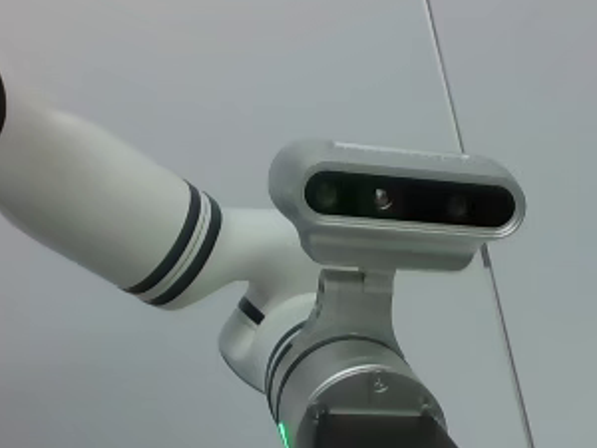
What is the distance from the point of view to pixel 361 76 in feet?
2.625

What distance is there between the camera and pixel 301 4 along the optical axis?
800 mm

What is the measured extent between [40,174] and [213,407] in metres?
0.335

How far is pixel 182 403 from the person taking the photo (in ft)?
2.634

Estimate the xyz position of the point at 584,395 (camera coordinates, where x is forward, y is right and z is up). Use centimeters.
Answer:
(80.1, 19.4, -11.6)

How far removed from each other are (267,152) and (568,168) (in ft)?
0.656

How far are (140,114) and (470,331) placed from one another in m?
0.258

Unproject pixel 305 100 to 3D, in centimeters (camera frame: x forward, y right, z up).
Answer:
(80.1, 0.5, 8.0)

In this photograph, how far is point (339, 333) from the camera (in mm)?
503

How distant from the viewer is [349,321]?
503 millimetres

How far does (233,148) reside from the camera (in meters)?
0.802

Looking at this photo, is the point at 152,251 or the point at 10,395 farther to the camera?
the point at 10,395

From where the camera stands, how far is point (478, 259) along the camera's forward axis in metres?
0.802

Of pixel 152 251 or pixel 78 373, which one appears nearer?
pixel 152 251

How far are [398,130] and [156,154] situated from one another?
0.158 m

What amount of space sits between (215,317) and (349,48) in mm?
196

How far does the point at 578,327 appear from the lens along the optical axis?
0.800 meters

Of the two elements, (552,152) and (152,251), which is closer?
(152,251)

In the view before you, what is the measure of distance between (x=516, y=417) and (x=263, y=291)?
11.48 inches

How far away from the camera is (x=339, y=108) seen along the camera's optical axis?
801 mm

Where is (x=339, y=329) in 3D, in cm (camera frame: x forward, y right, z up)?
(50.3, 1.7, -4.4)
